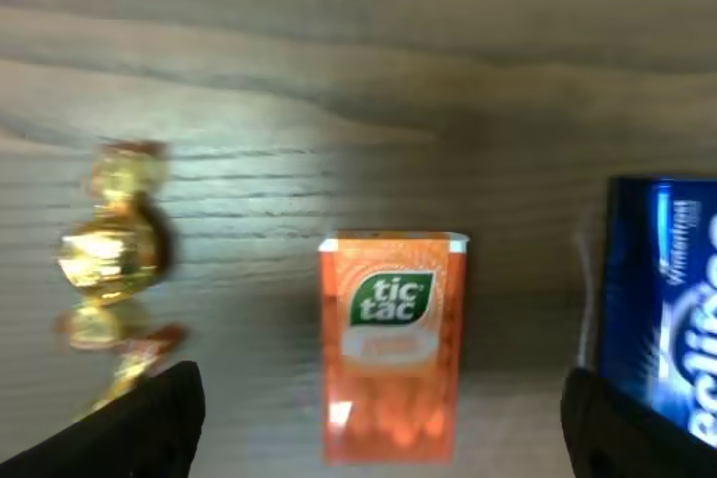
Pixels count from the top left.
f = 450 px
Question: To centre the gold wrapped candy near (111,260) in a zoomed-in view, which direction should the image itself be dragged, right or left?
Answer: right

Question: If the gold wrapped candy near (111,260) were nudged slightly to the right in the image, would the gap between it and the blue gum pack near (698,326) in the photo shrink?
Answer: yes

